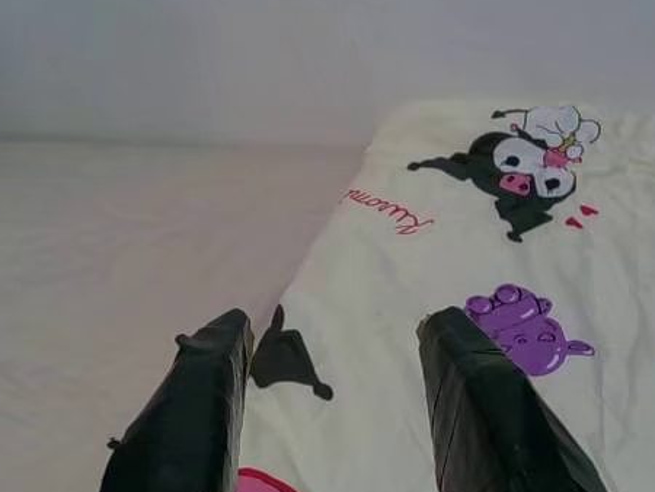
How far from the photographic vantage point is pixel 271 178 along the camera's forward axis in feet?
3.10

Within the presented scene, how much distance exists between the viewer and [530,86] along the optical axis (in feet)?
2.75

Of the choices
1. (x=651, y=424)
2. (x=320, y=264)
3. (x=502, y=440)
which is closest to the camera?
(x=502, y=440)

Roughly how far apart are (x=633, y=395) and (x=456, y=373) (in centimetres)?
46.8

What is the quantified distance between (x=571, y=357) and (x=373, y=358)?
0.17 m

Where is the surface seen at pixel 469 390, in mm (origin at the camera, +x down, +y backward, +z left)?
(19, -80, -18)

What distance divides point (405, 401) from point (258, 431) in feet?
0.41

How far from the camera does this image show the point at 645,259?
24.36 inches

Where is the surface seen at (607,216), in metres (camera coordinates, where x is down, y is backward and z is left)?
(-0.033, -0.693, -0.311)

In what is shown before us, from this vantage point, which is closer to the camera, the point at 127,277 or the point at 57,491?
the point at 57,491

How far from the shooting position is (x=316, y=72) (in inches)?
36.72

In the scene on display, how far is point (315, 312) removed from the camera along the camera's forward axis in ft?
1.96

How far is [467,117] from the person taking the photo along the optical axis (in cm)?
84.6

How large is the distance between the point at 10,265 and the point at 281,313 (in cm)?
50.0

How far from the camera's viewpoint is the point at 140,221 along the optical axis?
35.55 inches

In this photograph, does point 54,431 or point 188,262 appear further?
point 188,262

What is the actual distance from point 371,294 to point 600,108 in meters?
0.43

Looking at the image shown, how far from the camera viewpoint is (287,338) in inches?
22.53

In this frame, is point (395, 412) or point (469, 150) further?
point (469, 150)

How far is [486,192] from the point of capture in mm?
744

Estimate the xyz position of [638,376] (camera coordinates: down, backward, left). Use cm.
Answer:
(10.6, -49.9, -25.0)

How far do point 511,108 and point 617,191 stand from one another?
184 mm

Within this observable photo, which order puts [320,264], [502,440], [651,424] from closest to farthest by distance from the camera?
1. [502,440]
2. [651,424]
3. [320,264]
